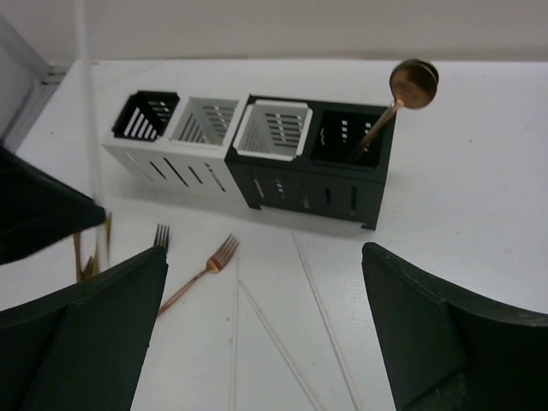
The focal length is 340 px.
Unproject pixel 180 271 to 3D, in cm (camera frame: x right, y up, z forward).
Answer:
(-13.9, -9.2, 49.2)

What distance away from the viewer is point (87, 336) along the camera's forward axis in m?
0.087

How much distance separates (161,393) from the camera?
16.57 inches

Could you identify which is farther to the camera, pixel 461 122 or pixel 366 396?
pixel 461 122

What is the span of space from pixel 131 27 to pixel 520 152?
720mm

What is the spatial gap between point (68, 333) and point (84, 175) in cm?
61.6

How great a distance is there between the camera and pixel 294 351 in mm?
416

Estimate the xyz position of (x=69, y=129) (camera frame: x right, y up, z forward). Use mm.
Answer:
(-415, 158, 675)

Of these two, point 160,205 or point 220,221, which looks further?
point 160,205

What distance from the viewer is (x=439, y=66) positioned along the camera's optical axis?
57.9 centimetres

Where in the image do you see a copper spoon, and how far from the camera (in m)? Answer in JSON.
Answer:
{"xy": [412, 80], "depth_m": 0.345}

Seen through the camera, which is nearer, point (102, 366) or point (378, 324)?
point (102, 366)

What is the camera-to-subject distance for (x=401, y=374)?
0.104m

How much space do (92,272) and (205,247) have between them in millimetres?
181

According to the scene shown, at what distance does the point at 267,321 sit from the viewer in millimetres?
438

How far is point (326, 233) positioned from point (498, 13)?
0.427 metres

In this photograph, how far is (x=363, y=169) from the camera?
1.193ft

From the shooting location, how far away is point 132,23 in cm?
65.5
